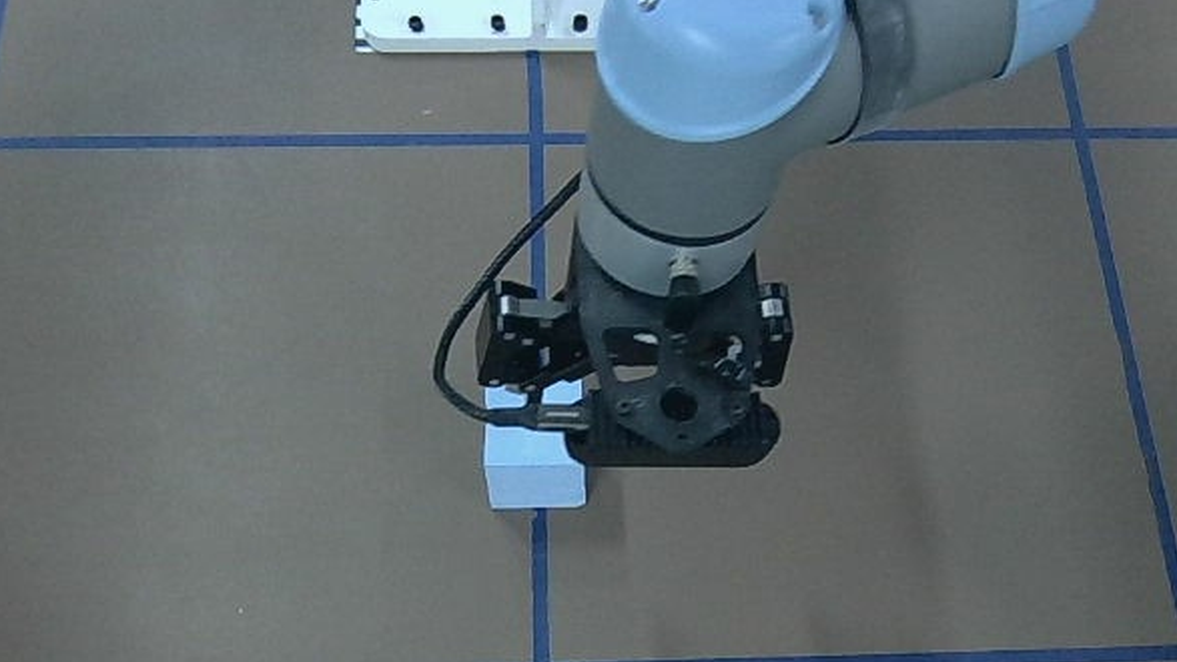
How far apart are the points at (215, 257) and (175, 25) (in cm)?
20.6
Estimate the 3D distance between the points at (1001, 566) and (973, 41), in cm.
45.5
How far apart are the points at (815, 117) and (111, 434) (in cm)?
57.8
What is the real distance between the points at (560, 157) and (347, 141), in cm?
15.2
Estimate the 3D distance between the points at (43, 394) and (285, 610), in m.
0.221
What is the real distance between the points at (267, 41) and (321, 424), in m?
0.325
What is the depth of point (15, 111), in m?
0.983
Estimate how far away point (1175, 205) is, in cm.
100.5
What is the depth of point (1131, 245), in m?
0.984
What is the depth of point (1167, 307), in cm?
96.7
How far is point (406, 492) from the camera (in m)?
0.881
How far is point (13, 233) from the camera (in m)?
0.936
